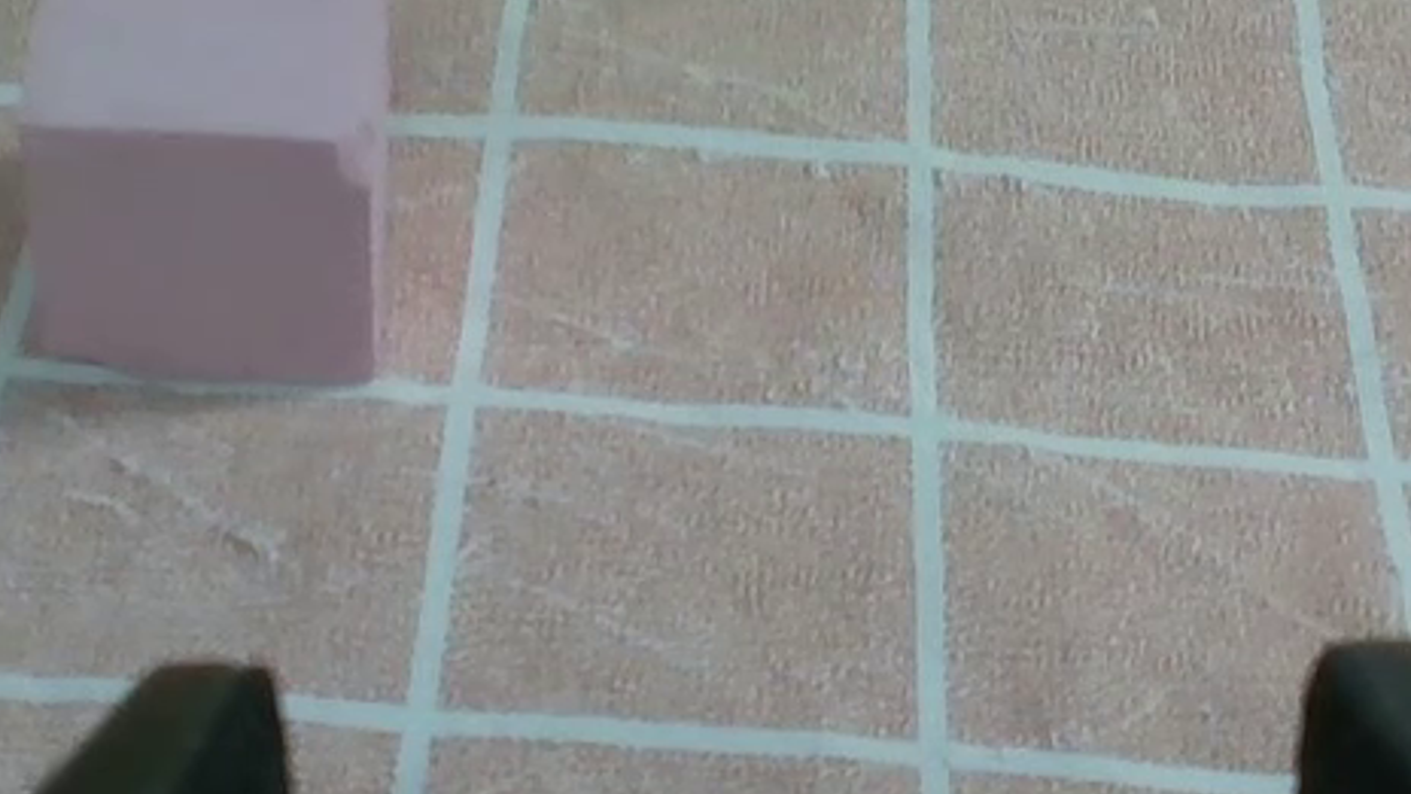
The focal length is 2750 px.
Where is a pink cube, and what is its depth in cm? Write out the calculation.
Position in the image: (208, 44)
Opposite edges: (22, 149), (384, 149)
Apparent size = 384 - 22 = 362 px
True size ≈ 3.5 cm
Depth = focal length × true size / apparent size = 2750 × 3.5 / 362 = 26.6 cm
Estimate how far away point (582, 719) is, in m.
0.258
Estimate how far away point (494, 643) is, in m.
0.264
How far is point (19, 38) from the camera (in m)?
0.322
